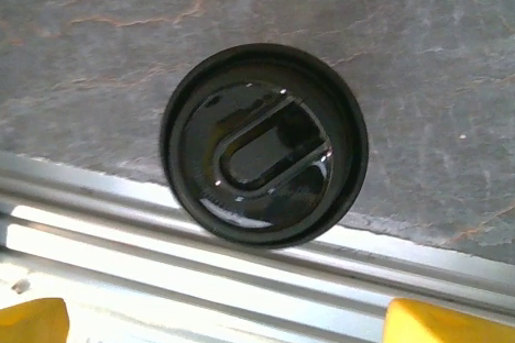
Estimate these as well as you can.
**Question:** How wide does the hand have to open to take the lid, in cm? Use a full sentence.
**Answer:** The lid measures 8.4 centimeters across.

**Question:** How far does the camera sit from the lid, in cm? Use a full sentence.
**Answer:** The lid has a depth from the camera of 16.4 centimeters.

